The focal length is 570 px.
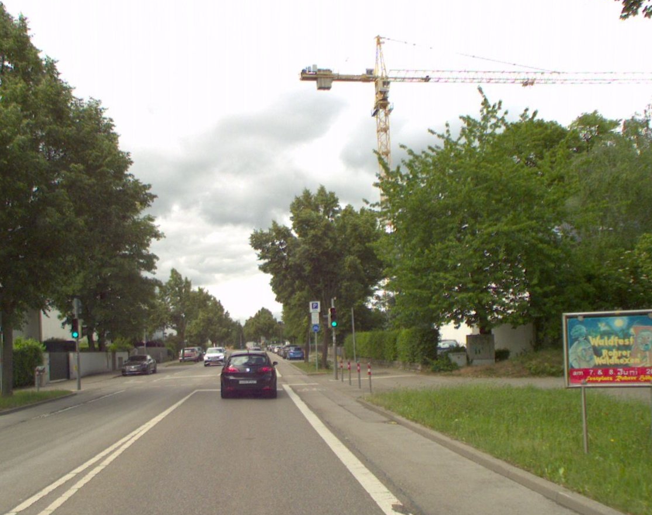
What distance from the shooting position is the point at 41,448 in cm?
834

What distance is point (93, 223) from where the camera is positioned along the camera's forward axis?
1859 centimetres

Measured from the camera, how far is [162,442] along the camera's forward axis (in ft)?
28.5

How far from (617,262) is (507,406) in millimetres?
17805

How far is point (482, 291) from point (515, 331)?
4127 millimetres

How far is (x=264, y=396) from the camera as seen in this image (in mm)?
17646

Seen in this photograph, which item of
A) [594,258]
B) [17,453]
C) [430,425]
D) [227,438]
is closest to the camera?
[17,453]

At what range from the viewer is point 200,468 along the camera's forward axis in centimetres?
683

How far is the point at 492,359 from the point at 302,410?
14.7 meters

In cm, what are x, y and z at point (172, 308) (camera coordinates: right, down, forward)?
(-1685, 542, 5964)

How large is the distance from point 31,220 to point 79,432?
29.8 ft

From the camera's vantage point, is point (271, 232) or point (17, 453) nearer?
point (17, 453)

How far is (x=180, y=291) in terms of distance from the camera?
60.5 metres

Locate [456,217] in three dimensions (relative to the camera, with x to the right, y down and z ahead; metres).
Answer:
(5.04, -1.47, 24.74)

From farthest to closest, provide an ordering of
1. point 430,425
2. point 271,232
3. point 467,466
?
point 271,232 > point 430,425 > point 467,466

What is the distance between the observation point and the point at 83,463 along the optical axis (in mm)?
6891

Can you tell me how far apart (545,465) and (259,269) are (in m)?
27.9

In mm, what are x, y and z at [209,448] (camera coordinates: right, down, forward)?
(-1796, 2856, 8152)

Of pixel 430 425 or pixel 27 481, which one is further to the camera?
pixel 430 425

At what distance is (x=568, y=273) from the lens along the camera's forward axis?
25390mm

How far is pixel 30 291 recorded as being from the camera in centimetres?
1939

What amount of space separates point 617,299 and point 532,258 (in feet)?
16.7

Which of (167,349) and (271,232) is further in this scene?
(167,349)
